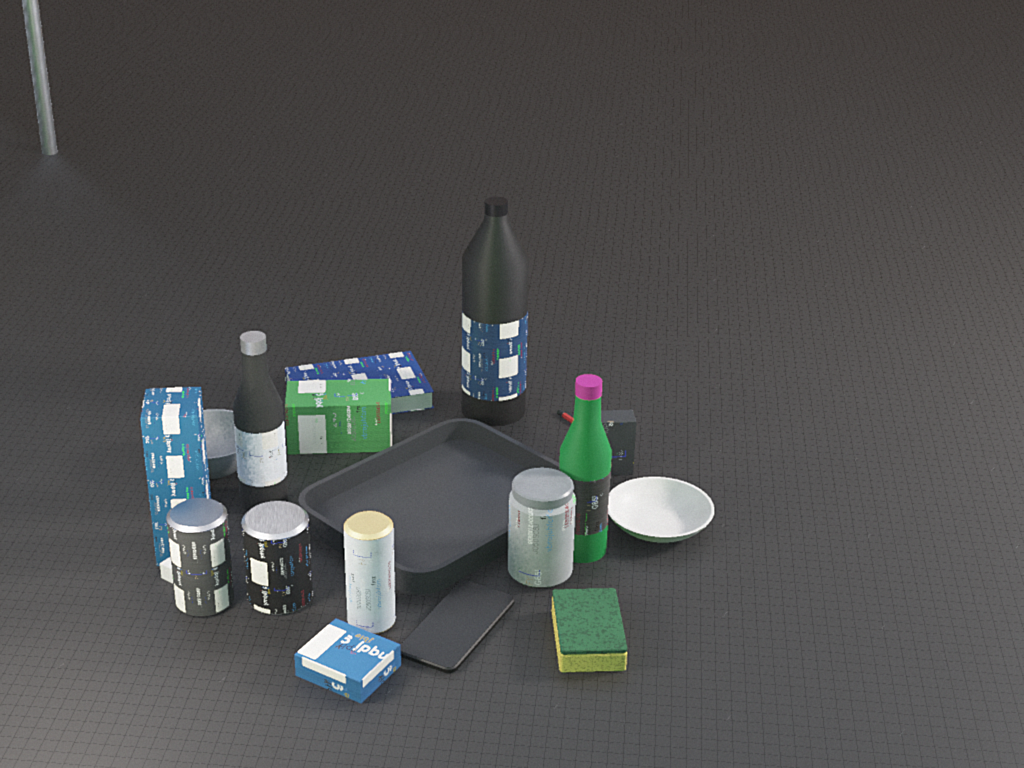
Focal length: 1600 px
Out of the sponge at (588,630) and the box at (338,416), the one further from the camera is the box.
Out of the can at (277,557) and the point at (507,409), the one further from the camera is the point at (507,409).
Out of the point at (507,541) and the point at (990,381), the one further from the camera is the point at (990,381).
Out of the point at (950,374) and the point at (116,733), the one further from the camera is the point at (950,374).
Out of the point at (256,497) and the point at (326,730), the one further from the camera is the point at (256,497).
Measured from the camera, the jar at (541,527) is 1.80 meters away.
As the crow flies, the jar at (541,527) to the can at (277,557) is 0.30 meters.
